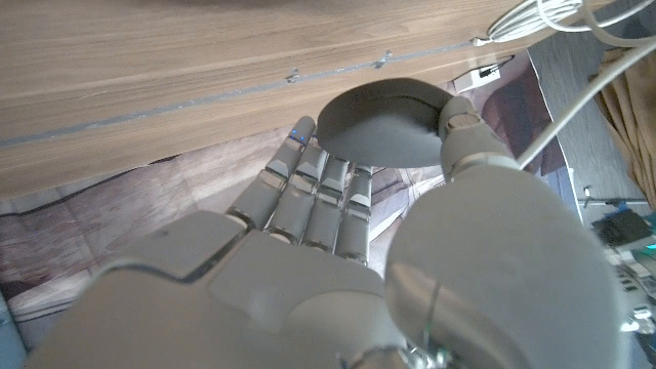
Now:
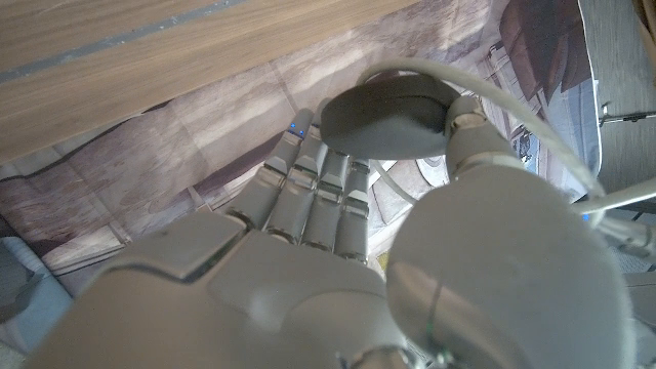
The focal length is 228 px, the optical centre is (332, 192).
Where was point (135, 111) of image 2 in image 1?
[143, 162]
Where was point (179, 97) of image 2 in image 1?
[186, 154]
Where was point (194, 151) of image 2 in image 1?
[190, 203]
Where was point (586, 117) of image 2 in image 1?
[567, 200]
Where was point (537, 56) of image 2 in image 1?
[516, 143]
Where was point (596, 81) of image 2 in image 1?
[571, 169]
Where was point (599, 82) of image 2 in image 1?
[575, 169]
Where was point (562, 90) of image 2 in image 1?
[542, 174]
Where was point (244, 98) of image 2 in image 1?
[246, 159]
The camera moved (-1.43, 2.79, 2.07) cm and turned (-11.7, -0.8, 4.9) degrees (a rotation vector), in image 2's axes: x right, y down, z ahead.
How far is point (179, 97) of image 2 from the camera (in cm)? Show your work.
Match in image 1: (186, 154)
Lens distortion: small, but non-square pixels can throw off triangulation
Depth ≈ 49.8 cm
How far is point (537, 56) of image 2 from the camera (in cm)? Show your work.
Match in image 1: (516, 143)
Lens distortion: small, but non-square pixels can throw off triangulation
Depth ≈ 82.1 cm
